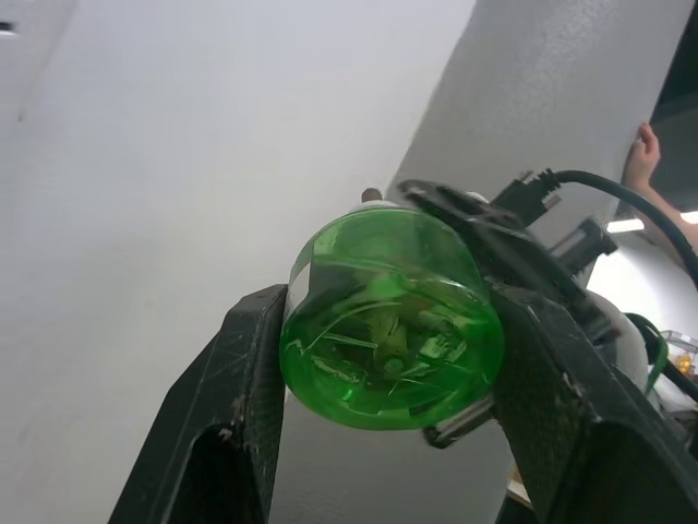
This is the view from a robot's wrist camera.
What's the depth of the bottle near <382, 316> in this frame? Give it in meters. 0.077 m
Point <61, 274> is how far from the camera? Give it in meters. 0.202 m
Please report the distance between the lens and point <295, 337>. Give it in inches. 3.1 in
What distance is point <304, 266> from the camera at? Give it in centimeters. 8.8 cm
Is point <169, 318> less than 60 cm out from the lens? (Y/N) Y
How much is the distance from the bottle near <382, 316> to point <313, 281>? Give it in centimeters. 1.5 cm
